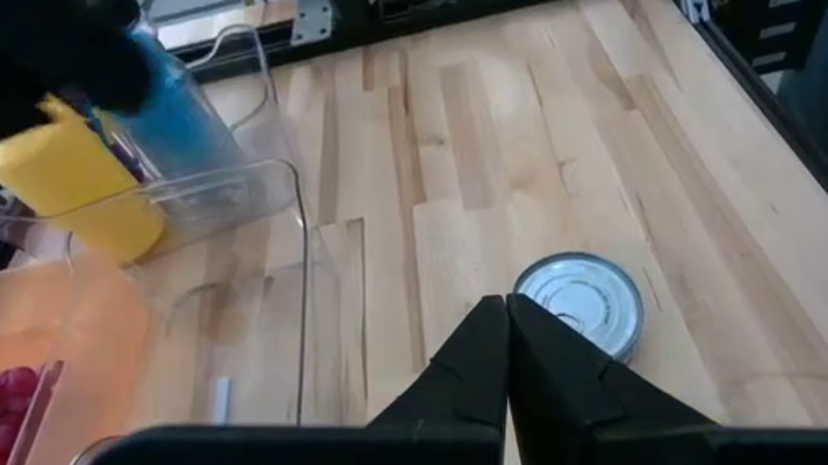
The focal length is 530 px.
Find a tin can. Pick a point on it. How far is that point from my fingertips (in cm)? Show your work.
Where the fingertips would meet: pixel (507, 313), depth ≈ 11.0 cm
Tin can: pixel (575, 282), depth ≈ 35.6 cm
Ahead = object depth - fingertip depth = 35.6 - 11.0 = 24.6 cm
Right of the fingertips ≈ 6.8 cm
Down from the fingertips ≈ 2.2 cm
Straight-line distance = √(ahead² + right² + down²) = √(24.6² + 6.8² + 2.2²) = 25.6 cm
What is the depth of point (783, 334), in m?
0.337
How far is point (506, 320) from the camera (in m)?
0.091
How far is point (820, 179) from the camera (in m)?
0.406
